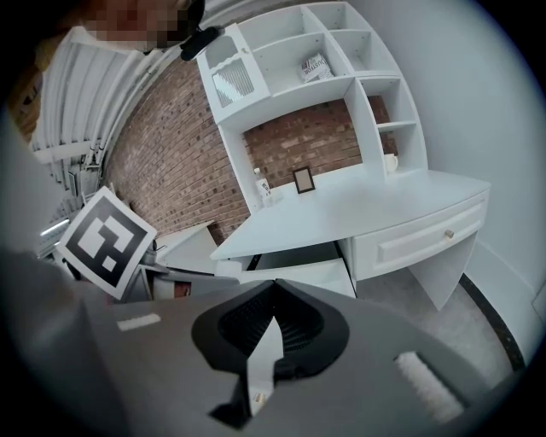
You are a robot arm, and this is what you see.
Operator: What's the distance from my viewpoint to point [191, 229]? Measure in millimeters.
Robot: It's about 1064 millimeters away.
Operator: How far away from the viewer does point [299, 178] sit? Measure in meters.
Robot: About 0.762 meters.
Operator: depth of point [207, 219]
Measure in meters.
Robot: I'd estimate 1.125 meters.
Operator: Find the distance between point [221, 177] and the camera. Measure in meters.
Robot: 0.956 meters from the camera.
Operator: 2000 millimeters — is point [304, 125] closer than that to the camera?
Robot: yes
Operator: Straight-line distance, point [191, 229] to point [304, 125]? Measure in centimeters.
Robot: Somewhere around 123.6 centimeters.
